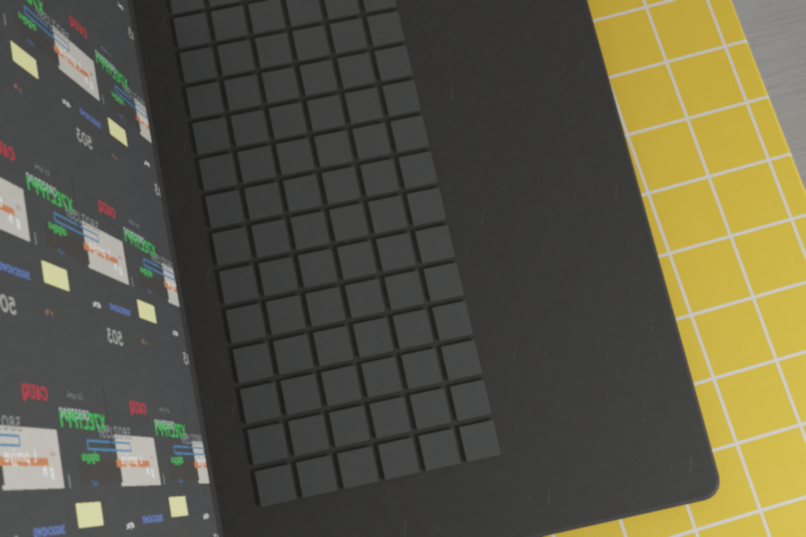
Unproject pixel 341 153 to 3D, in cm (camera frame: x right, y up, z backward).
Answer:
(-3.0, 5.6, -50.4)

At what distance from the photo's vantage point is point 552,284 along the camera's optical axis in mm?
491

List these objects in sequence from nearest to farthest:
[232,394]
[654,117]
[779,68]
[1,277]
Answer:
[1,277] < [232,394] < [654,117] < [779,68]

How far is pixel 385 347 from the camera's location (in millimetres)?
483

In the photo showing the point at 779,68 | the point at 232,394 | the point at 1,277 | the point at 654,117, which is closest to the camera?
the point at 1,277

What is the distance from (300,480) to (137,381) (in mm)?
100

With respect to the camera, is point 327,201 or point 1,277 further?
point 327,201

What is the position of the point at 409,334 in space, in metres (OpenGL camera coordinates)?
(0.003, -0.031, -0.484)

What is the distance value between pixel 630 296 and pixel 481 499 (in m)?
0.12

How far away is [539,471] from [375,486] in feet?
0.24

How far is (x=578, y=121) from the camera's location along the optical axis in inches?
20.08

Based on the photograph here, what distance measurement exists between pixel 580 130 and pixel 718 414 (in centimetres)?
15.2

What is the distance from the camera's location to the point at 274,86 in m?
0.51

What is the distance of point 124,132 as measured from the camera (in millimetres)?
462

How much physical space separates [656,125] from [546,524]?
206 mm

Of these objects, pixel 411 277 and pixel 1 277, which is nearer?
pixel 1 277

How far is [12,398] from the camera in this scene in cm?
30.7

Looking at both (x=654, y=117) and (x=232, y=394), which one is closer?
(x=232, y=394)

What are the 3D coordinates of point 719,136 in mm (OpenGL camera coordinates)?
(159, 67, -522)

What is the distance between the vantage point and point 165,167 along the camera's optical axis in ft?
1.65

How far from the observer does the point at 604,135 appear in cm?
50.8

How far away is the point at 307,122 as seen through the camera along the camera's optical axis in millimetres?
509

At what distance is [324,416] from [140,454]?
0.346 ft
